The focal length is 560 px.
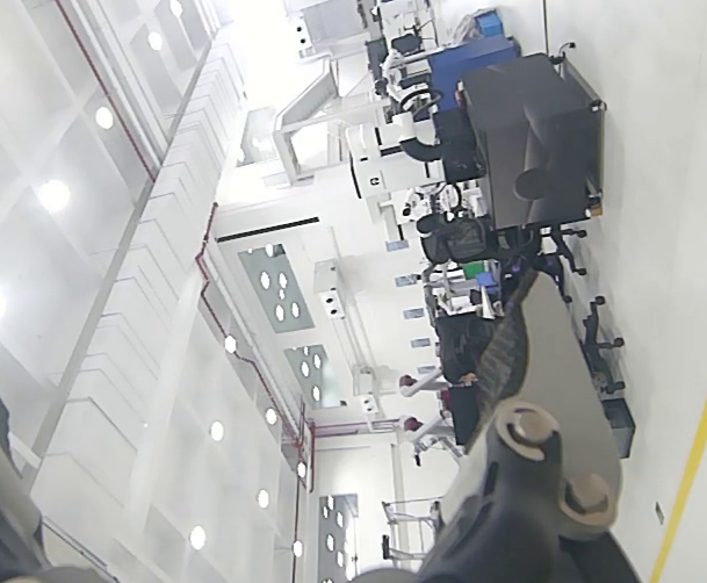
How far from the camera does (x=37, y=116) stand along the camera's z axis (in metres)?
4.99

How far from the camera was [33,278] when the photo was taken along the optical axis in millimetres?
4817

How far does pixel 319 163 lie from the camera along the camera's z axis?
20.843 ft

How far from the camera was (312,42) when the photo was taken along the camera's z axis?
6.46 metres

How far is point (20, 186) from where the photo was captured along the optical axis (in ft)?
15.21

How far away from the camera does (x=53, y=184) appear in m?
5.16

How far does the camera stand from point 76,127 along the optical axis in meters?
5.51

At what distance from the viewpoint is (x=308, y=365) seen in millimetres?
8014

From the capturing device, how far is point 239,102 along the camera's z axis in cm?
751.9
